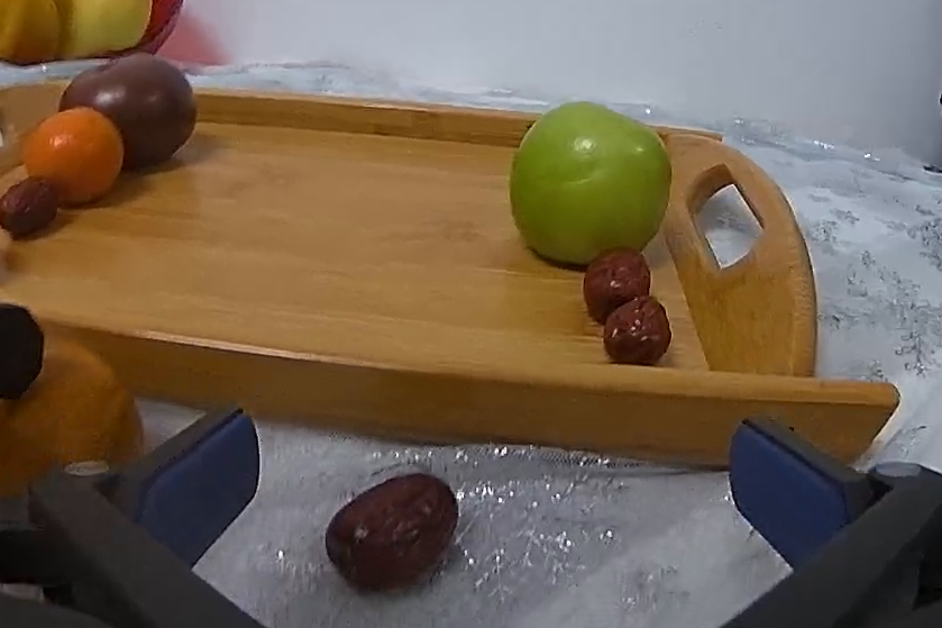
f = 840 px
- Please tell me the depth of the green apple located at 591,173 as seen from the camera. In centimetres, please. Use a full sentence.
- Measured from the camera, the green apple located at 591,173 is 28.3cm away.
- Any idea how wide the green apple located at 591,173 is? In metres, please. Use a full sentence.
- The width across the green apple located at 591,173 works out to 0.056m.
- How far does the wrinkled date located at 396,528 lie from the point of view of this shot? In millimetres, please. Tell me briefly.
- The wrinkled date located at 396,528 sits 169mm from the camera.
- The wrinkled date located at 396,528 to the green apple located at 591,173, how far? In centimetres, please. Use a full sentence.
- The distance of the wrinkled date located at 396,528 from the green apple located at 591,173 is about 15.0cm.
